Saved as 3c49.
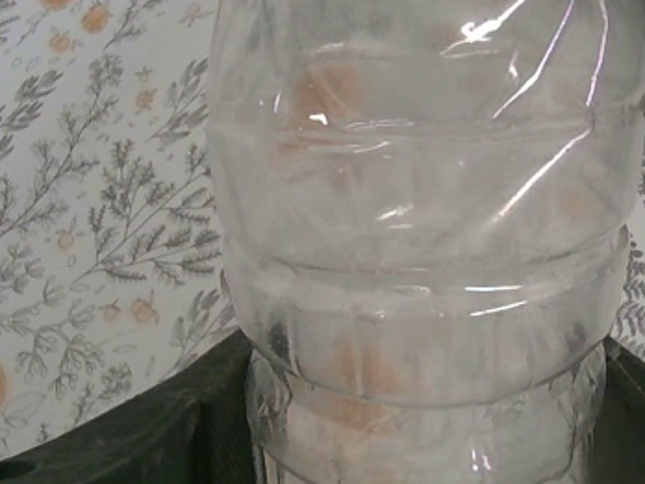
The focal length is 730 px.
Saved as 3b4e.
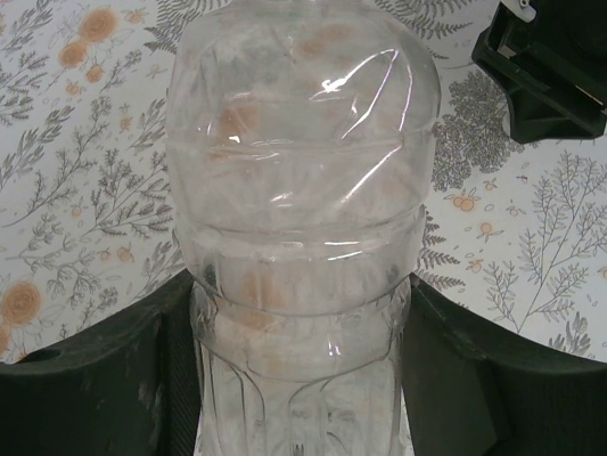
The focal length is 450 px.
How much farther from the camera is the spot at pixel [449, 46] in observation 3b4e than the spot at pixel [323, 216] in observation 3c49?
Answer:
30.4 centimetres
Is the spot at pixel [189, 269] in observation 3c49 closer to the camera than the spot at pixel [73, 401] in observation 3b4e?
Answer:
no
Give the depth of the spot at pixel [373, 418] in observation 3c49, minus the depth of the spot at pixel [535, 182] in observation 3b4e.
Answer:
-26.2 centimetres
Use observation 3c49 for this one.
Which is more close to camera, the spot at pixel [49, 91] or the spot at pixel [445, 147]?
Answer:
the spot at pixel [445, 147]
